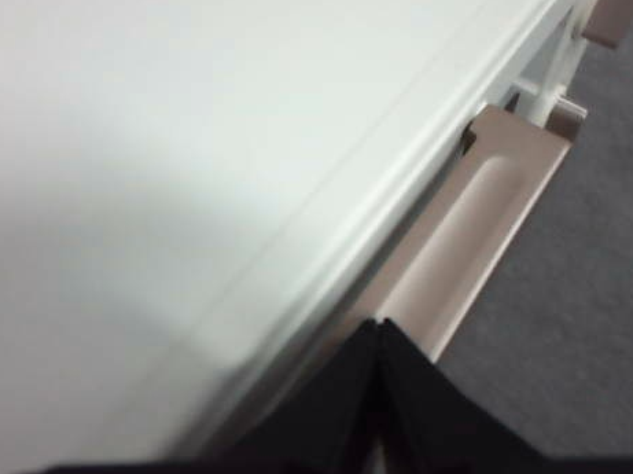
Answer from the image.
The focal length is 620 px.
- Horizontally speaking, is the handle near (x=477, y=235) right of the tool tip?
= yep
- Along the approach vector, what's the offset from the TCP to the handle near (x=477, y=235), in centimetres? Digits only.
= 3.5
